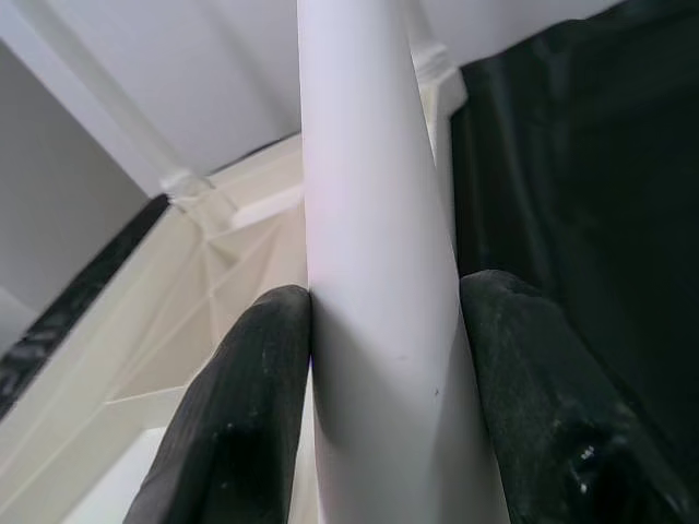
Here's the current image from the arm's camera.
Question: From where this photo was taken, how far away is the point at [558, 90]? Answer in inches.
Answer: 13.5 inches

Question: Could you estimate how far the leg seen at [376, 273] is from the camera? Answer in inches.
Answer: 3.4 inches

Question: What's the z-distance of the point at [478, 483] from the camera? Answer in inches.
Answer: 3.0 inches

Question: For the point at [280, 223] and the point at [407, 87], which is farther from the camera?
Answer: the point at [280, 223]

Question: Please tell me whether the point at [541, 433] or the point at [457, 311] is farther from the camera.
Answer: the point at [457, 311]

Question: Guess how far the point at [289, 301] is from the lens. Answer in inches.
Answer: 3.2 inches

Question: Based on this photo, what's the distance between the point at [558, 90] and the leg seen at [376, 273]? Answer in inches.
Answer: 13.0 inches

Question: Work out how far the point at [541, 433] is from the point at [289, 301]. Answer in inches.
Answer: 1.8 inches

